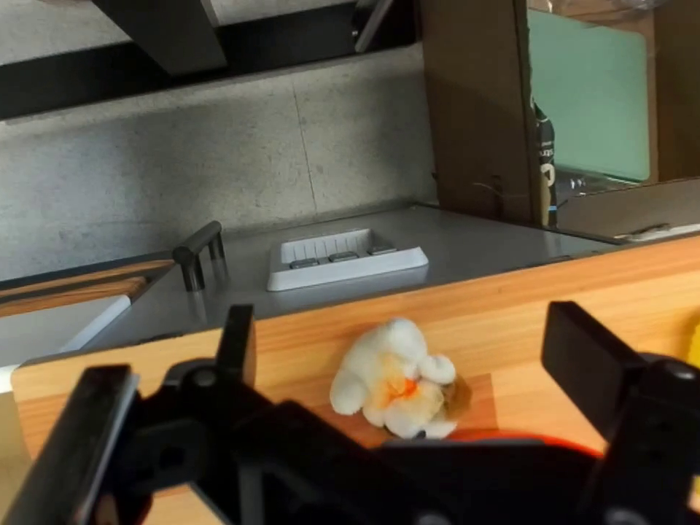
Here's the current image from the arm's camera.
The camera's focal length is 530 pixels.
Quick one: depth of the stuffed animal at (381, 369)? About 214 mm.
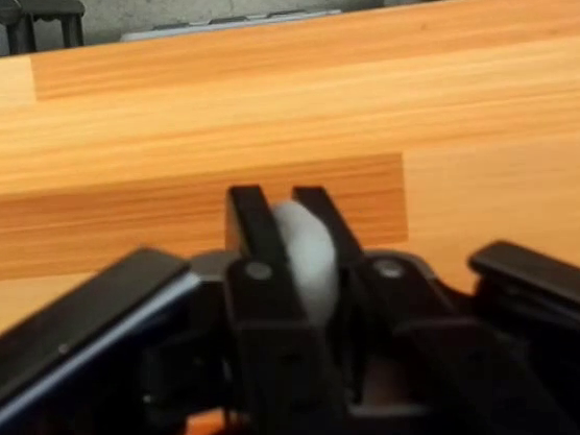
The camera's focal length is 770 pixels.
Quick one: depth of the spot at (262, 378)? About 99 mm.
